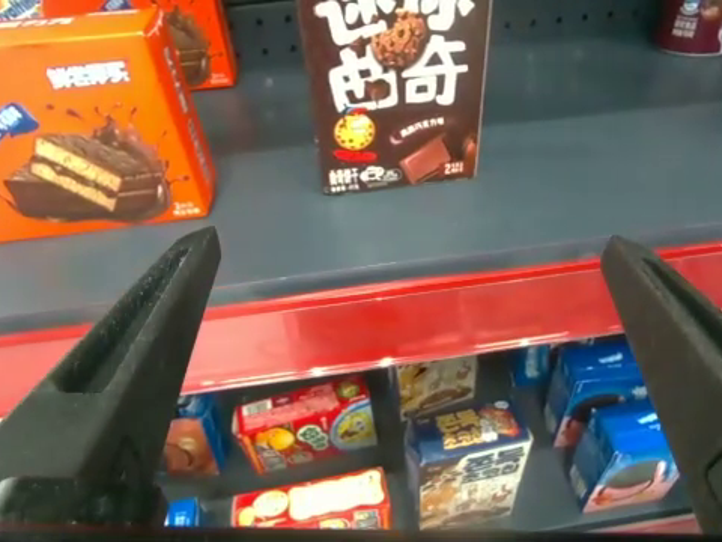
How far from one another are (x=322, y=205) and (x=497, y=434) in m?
0.33

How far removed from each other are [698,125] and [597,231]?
5.89 inches

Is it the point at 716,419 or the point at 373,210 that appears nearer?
the point at 716,419

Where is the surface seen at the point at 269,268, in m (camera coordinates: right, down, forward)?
(-0.045, -0.001, 0.245)

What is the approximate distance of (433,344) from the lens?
25.0 cm

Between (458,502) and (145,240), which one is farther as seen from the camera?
(458,502)

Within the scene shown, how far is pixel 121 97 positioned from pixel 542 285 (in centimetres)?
22.2

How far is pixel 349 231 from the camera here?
26.2 centimetres

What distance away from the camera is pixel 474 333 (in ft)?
0.82

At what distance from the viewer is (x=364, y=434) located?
61.1 centimetres

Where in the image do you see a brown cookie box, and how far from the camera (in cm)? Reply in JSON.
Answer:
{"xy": [394, 91], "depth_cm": 24.6}

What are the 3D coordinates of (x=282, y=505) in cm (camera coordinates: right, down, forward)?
(-8.2, 24.4, 50.9)

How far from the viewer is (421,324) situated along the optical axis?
0.24m

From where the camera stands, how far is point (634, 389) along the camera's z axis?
559 mm

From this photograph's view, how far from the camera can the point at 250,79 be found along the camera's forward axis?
431 millimetres

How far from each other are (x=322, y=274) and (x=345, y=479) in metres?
0.36

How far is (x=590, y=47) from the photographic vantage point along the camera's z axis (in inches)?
17.31

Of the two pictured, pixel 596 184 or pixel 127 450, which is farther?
pixel 596 184
